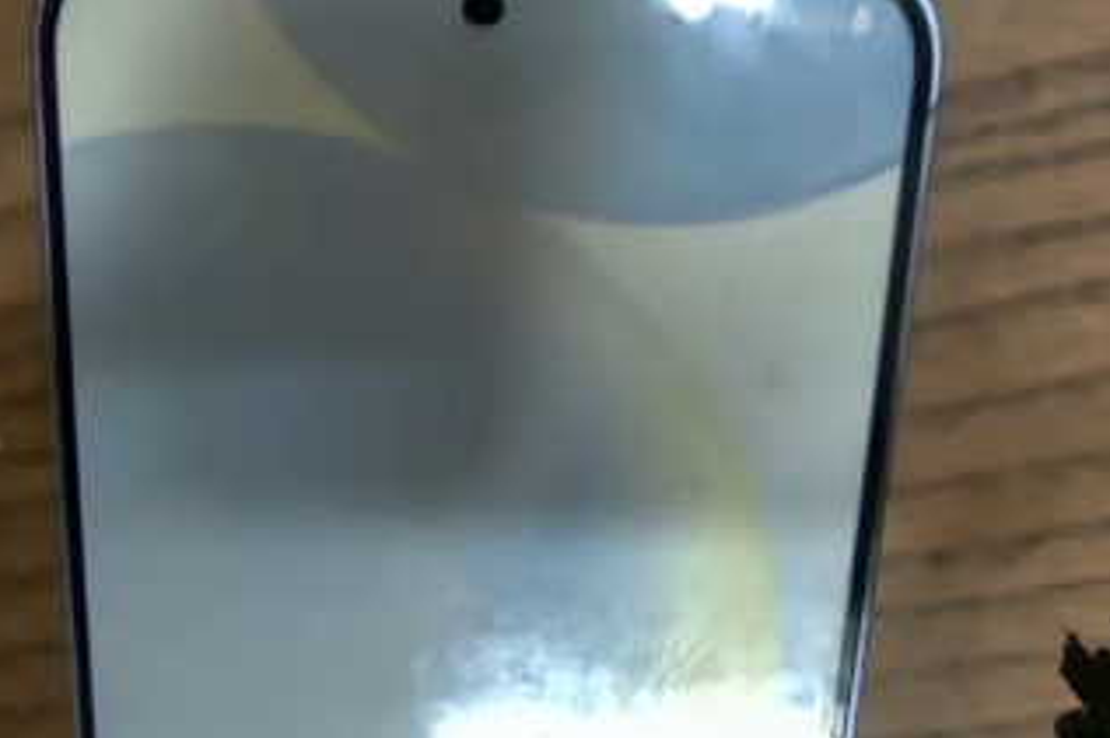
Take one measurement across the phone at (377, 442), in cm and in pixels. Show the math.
Actual span ≈ 7.5 cm
Edges: (61, 442), (887, 442)
Span in pixels = 887 − 61 = 826 px
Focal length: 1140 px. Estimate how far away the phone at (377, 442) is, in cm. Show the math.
Depth = focal length × actual span ÷ span in pixels = 1140 × 7.5 ÷ 826 = 10.4 cm
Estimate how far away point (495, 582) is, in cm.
10.6
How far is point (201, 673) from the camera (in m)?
0.109
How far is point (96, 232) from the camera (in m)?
0.098
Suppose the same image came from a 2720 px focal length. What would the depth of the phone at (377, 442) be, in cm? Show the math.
Depth = focal length × actual span ÷ span in pixels = 2720 × 7.5 ÷ 826 = 24.7 cm
